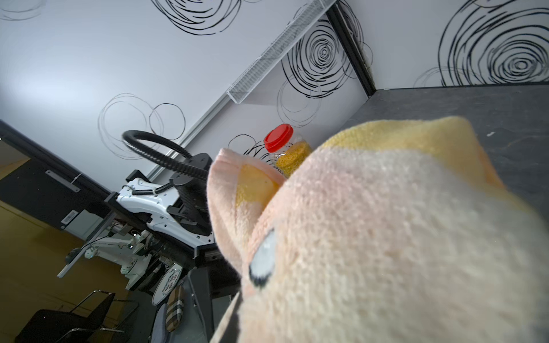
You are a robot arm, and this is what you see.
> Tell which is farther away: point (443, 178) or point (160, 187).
Point (160, 187).
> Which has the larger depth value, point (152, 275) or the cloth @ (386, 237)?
Point (152, 275).
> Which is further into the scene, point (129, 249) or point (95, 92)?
Point (129, 249).
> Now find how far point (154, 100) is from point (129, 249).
979 millimetres.
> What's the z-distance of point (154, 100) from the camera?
652 millimetres.
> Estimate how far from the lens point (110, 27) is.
567 millimetres.
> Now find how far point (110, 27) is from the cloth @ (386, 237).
830 millimetres.
